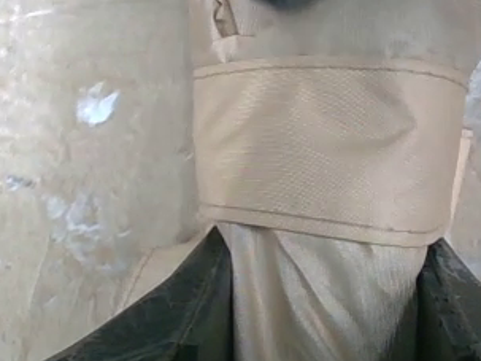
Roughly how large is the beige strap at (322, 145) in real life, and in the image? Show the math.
Actual size ≈ 4.9 cm
Opposite edges: (194, 133), (458, 158)
Size in the image = √((458 - 194)² + (158 - 133)²) = 265 px
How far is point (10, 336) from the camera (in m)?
0.167
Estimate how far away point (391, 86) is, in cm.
11.0
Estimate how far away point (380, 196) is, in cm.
11.0
